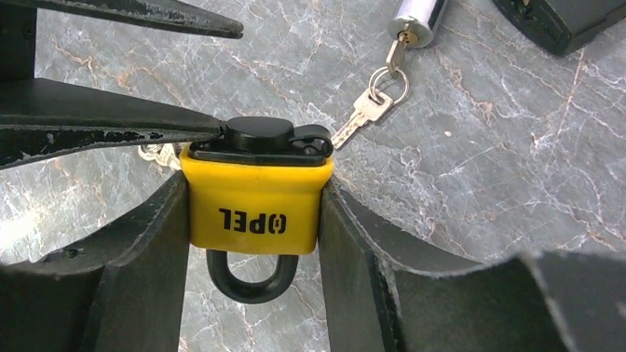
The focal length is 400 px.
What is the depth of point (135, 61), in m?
0.307
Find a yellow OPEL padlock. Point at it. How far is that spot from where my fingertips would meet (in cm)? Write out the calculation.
Where the fingertips would meet: pixel (253, 179), depth ≈ 15.0 cm
Yellow OPEL padlock: pixel (258, 171), depth ≈ 12.3 cm
Ahead = object depth - fingertip depth = 12.3 - 15.0 = -2.7 cm
Right of the fingertips ≈ 0.2 cm
Down from the fingertips ≈ -0.5 cm
Straight-line distance = sqrt(ahead^2 + right^2 + down^2) = sqrt((-2.7)^2 + 0.2^2 + (-0.5)^2) = 2.8 cm
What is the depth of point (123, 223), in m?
0.095
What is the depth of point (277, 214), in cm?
12.8
